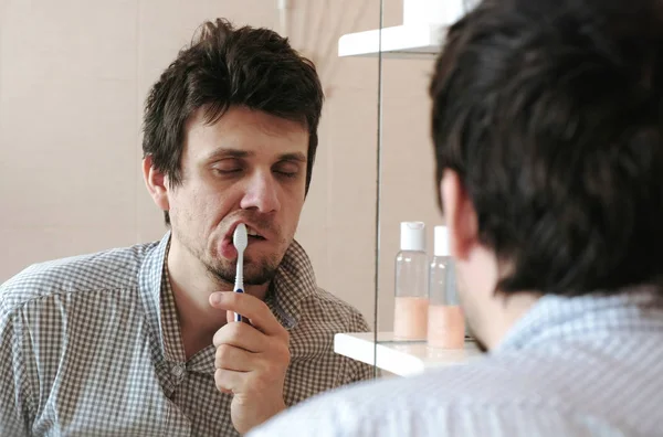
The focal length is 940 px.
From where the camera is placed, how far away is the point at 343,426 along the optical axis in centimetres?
39

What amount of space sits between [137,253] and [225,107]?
263mm

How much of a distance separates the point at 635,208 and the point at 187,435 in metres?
0.85

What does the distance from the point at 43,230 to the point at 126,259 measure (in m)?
0.48

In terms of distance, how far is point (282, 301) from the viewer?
131 cm

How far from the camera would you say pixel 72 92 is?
1.74 metres

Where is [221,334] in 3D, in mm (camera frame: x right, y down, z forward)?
(-131, 139, 1117)

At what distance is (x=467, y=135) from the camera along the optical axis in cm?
49

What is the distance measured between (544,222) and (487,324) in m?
0.09

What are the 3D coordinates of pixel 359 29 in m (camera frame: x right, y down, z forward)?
(0.06, -0.40, 2.00)

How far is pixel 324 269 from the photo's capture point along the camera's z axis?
2.00 m

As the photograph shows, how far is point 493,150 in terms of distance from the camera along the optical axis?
0.47 meters

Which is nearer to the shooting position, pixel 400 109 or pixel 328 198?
pixel 400 109

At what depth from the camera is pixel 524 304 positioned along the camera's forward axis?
1.62 feet

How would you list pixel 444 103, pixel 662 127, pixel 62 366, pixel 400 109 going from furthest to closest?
pixel 62 366 > pixel 400 109 > pixel 444 103 > pixel 662 127

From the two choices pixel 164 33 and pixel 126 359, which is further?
pixel 164 33

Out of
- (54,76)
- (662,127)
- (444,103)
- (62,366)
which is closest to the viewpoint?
(662,127)

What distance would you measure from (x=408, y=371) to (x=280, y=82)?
0.56m

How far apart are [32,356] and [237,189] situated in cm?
33

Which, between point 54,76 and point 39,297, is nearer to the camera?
point 39,297

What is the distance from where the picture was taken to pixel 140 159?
5.85ft

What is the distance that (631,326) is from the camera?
0.43 meters

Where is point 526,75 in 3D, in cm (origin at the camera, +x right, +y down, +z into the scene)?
(9, -7, 45)
